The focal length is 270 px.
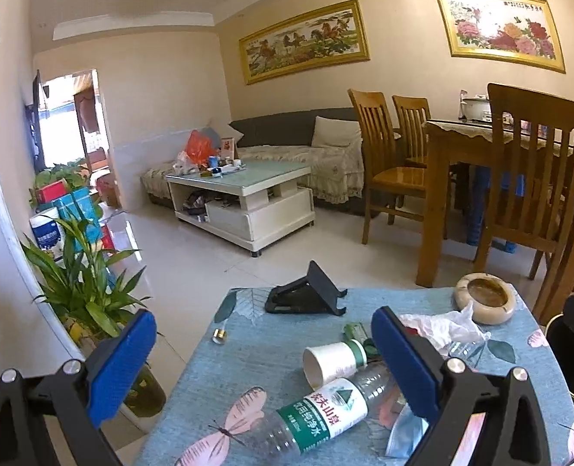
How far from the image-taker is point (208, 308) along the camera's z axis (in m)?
1.220

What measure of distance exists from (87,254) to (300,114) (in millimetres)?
2793

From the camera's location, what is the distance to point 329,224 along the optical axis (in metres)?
1.948

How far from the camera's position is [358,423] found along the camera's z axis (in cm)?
26.5

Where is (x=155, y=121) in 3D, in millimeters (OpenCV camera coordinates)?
(-1684, -1459, 2925)

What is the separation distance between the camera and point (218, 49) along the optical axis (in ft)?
10.704

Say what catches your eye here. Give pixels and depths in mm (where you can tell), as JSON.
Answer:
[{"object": "white paper cup", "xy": [329, 364], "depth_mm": 296}, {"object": "empty clear bottle", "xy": [307, 418]}]

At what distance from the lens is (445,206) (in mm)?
983

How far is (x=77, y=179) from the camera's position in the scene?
30.31 inches

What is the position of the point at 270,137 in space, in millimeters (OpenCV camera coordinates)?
(-183, -1166, 3107)

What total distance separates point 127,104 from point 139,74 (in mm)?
451

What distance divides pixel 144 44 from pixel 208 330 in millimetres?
3738

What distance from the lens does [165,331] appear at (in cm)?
107.5

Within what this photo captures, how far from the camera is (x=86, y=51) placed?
1926mm

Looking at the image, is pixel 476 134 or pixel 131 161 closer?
pixel 476 134

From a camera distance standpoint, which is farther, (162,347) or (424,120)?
(424,120)

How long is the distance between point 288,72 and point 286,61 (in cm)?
15.6

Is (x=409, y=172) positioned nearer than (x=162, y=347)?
No
